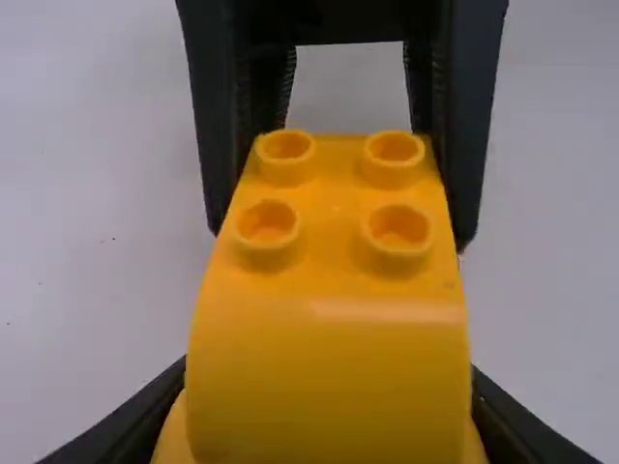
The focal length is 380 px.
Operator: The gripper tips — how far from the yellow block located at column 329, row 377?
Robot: The yellow block located at column 329, row 377 is 52 mm away.
